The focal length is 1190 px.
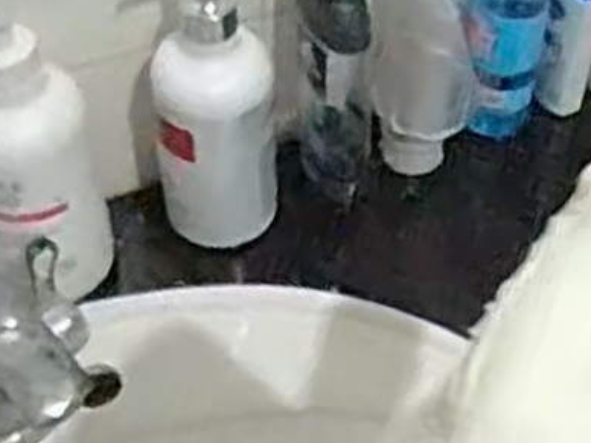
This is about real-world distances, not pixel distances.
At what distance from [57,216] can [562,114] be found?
1.158 feet

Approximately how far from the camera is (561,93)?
0.784 meters

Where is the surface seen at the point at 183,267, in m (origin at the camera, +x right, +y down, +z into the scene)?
(-0.068, 0.028, 0.729)

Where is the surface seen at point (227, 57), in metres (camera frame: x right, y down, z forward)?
(-0.036, -0.088, 0.637)

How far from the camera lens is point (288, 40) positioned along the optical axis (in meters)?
0.698

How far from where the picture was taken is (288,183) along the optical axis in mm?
734

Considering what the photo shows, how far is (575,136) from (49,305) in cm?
39.4

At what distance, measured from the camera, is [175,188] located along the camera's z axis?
68.8 centimetres

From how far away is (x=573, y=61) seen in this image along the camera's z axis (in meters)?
0.764

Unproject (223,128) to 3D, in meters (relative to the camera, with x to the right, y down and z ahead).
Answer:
(-0.040, -0.051, 0.661)

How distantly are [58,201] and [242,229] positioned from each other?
12.3cm

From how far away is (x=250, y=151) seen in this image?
0.678 metres

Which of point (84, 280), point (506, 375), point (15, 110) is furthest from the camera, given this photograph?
point (84, 280)

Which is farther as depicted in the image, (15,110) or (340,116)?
(340,116)

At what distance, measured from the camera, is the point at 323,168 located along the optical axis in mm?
733

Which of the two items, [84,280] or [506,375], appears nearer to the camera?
[506,375]

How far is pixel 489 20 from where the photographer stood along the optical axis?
72.5cm

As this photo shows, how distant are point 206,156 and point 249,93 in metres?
0.043

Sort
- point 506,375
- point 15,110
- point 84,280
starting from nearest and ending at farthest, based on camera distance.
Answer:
point 506,375, point 15,110, point 84,280

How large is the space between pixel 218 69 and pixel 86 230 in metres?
0.122

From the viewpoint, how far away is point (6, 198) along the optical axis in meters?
0.618

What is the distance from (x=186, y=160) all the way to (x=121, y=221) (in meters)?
0.068
